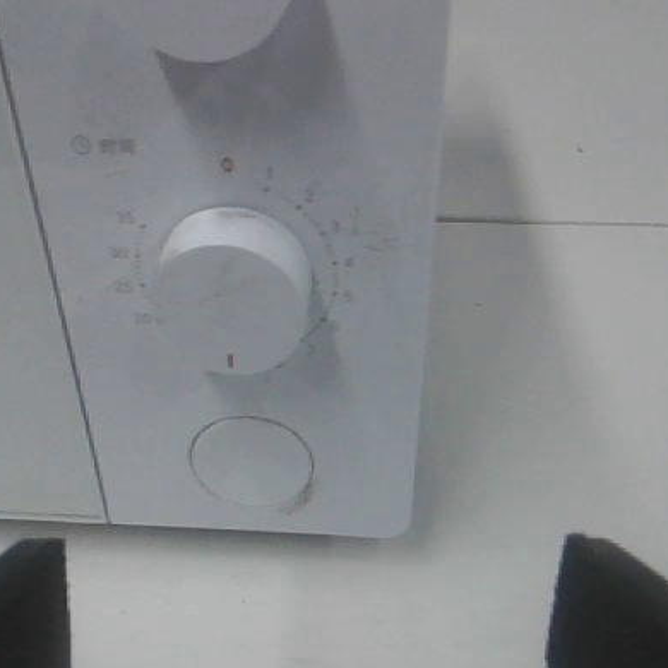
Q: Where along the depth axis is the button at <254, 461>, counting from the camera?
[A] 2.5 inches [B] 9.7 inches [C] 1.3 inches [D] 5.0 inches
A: B
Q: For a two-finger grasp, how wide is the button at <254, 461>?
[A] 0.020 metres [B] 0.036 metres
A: B
